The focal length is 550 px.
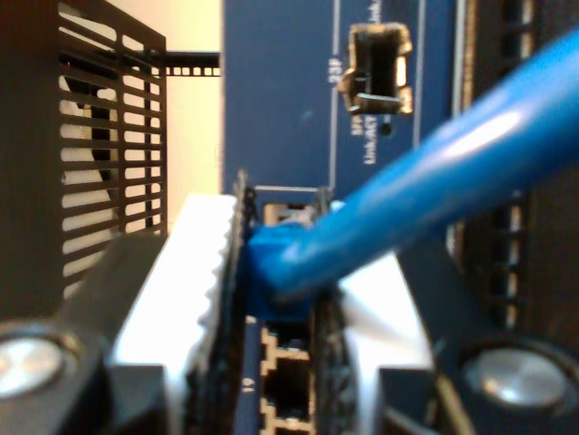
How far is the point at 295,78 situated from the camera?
11.6 centimetres

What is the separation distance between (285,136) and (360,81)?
1.9 centimetres

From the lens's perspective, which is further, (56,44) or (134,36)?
(134,36)

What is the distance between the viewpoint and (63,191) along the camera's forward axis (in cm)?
36.0

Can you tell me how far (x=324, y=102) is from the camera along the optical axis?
0.12 m

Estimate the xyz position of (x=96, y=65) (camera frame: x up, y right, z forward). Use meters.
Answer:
(0.117, -0.156, 0.433)

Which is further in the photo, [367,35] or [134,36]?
[134,36]

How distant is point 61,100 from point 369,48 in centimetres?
30.6

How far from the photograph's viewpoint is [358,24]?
112 millimetres

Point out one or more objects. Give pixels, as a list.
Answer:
- cable [434,173]

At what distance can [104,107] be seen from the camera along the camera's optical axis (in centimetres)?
44.2

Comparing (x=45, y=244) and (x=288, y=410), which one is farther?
(x=45, y=244)

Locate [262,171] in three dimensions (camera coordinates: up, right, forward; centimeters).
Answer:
(1.0, -0.7, 12.0)

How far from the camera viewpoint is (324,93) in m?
0.12

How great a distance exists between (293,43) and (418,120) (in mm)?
31

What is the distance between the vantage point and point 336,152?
11.8cm

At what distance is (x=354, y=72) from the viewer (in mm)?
114

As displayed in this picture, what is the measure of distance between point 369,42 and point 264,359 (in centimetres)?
7.4
